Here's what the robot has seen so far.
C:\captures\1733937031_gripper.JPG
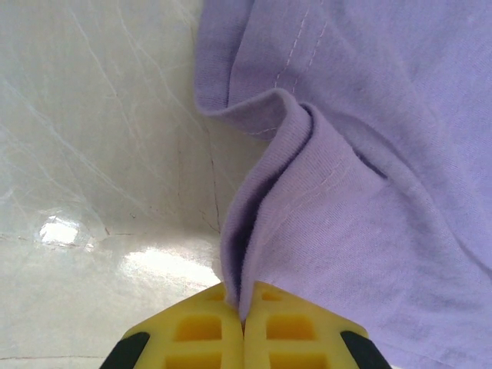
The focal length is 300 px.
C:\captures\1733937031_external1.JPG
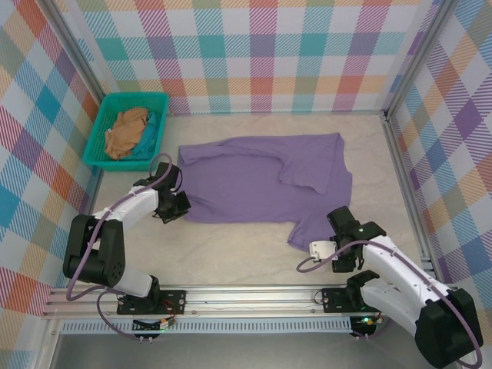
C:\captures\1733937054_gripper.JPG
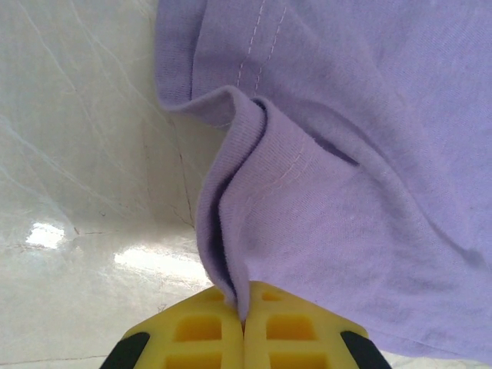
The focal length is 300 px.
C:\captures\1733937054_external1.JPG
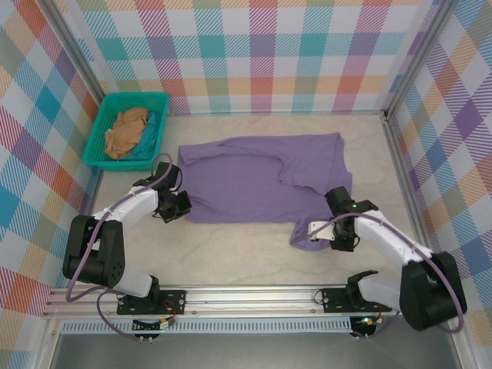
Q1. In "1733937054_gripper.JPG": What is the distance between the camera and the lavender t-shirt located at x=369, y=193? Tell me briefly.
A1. Maybe 12.3 cm.

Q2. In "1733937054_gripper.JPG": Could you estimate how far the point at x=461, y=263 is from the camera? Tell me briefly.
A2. Close to 14.6 cm.

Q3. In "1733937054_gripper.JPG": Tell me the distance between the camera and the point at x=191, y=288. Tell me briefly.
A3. Roughly 12.1 cm.

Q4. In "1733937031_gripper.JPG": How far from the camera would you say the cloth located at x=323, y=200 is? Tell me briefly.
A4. It's about 10.8 cm away.

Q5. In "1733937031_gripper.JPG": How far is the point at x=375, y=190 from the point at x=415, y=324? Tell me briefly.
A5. About 7.8 cm apart.

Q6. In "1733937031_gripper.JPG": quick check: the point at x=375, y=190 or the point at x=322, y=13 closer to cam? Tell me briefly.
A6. The point at x=322, y=13 is nearer the lens.

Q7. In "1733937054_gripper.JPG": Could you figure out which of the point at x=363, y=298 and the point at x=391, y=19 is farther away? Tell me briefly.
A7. The point at x=363, y=298 is further away.

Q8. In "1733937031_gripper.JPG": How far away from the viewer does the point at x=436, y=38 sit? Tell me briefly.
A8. It's roughly 10.8 cm from the lens.

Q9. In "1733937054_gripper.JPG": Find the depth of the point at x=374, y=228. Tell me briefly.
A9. 13.0 cm, roughly.

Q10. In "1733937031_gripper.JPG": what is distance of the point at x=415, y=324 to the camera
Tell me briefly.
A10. 14.5 cm, roughly.

